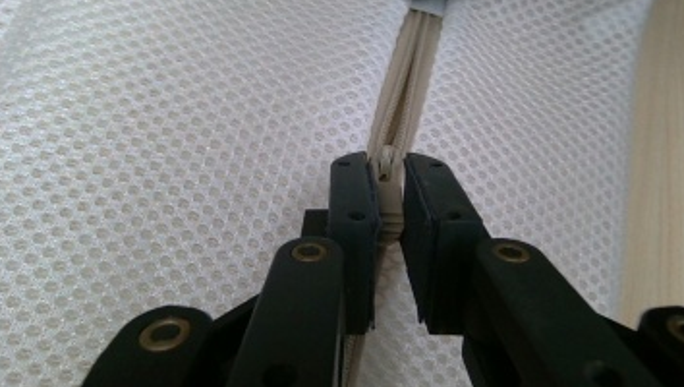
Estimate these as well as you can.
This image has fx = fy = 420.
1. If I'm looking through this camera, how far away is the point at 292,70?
5.2 in.
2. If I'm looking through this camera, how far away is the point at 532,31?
5.9 in.
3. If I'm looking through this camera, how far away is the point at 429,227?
3.1 in.
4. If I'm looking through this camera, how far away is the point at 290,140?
5.0 in.
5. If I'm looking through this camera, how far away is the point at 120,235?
4.5 in.
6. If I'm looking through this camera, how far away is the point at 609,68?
5.9 in.
